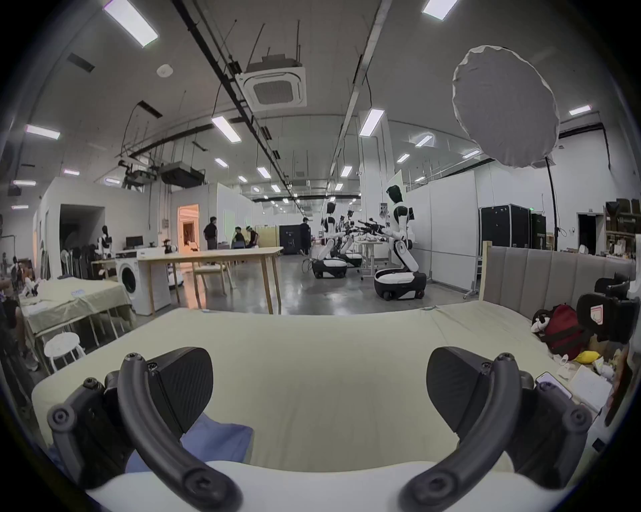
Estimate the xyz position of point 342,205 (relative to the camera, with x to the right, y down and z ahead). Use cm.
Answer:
(96.7, -235.6, 842.6)

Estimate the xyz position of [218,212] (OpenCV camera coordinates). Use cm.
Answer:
(-373.1, -162.1, 614.4)

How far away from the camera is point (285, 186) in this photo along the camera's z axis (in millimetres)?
7905

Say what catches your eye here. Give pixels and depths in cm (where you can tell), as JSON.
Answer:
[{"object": "blue short-sleeved shirt", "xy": [221, 440]}, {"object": "bed", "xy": [312, 350], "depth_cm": 64.5}]

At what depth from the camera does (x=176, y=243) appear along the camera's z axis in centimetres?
609.5

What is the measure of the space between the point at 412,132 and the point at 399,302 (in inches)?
277.75

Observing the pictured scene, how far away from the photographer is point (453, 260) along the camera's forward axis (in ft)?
8.211

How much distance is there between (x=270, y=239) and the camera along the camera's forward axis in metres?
7.728

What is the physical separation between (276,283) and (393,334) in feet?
6.128

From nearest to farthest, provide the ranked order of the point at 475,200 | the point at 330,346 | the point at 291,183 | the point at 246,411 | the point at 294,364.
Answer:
1. the point at 246,411
2. the point at 294,364
3. the point at 330,346
4. the point at 475,200
5. the point at 291,183

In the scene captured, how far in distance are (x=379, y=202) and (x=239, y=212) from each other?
18.232 ft

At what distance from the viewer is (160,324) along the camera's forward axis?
2.398 ft

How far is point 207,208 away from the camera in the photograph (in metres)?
6.034

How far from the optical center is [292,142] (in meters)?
7.084

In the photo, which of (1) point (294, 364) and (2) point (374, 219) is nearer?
(1) point (294, 364)

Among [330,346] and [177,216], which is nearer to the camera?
[330,346]

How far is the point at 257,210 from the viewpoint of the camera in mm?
7833

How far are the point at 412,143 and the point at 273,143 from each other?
19.397ft
